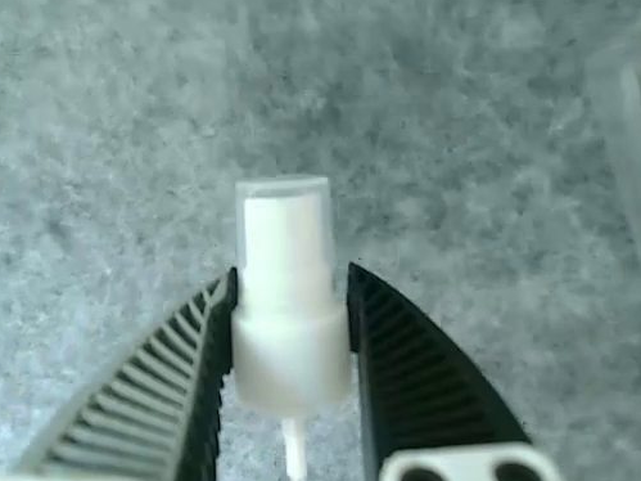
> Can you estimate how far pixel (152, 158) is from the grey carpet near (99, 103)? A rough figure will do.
The estimated distance from pixel (152, 158) to the grey carpet near (99, 103) is 2 centimeters.
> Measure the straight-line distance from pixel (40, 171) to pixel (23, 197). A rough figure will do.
Measured in 3D, the distance from pixel (40, 171) to pixel (23, 197) is 1 centimeter.
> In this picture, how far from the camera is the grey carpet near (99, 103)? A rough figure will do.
The grey carpet near (99, 103) appears at a camera distance of 15 centimeters.
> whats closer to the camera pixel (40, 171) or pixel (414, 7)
Out of pixel (40, 171) and pixel (414, 7), closest to the camera is pixel (414, 7).
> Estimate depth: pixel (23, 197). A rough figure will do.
The range from the camera to pixel (23, 197) is 16 centimeters.
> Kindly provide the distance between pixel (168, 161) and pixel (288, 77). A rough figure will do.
The distance separating pixel (168, 161) and pixel (288, 77) is roughly 4 centimeters.
